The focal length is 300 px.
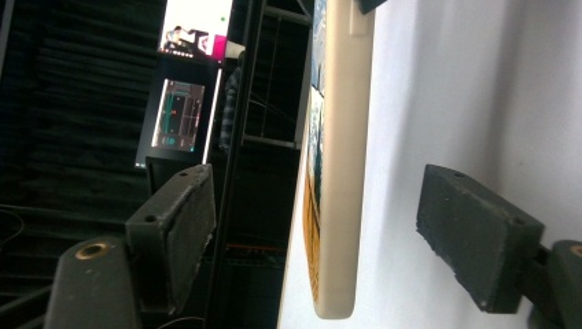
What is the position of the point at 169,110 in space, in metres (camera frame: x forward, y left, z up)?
(1.592, 0.652, 0.292)

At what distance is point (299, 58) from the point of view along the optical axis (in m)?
1.94

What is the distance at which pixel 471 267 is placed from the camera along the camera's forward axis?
7.6 cm

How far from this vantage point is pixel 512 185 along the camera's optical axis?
12.8 centimetres

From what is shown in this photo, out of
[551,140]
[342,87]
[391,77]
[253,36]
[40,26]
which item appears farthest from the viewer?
[40,26]

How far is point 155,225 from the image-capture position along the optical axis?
0.07 metres

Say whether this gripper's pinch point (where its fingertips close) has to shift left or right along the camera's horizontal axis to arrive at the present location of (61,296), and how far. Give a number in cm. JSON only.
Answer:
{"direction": "left", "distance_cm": 4.8}

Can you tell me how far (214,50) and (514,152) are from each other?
5.602 feet

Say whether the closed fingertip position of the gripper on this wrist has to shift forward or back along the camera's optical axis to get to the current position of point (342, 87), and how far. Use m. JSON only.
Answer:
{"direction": "back", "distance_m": 0.032}

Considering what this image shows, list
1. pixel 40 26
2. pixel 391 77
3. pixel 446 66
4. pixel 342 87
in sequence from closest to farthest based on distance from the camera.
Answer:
pixel 342 87
pixel 446 66
pixel 391 77
pixel 40 26

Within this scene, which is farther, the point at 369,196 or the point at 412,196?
the point at 369,196

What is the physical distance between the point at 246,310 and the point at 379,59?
133.4cm

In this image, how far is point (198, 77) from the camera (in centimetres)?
161.7

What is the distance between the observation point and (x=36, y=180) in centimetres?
178.6

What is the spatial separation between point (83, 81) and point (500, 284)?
228.0 cm

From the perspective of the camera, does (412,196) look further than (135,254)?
Yes

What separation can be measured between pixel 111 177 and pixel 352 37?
2.10m

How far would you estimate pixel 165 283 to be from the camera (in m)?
0.07

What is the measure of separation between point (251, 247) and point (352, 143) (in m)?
1.62

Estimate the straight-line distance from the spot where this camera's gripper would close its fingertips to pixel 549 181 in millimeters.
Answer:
90

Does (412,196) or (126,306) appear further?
(412,196)

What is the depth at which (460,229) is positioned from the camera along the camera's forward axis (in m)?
0.08

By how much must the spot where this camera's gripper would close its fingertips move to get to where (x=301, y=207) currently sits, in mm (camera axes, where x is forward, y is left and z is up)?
(305, -5, -53)

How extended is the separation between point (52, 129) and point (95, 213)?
0.57 meters

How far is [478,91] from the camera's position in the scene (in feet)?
0.50

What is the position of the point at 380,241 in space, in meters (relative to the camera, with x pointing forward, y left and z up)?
(0.217, -0.066, -0.057)

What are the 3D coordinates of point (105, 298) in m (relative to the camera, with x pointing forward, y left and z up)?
(0.049, 0.031, -0.022)
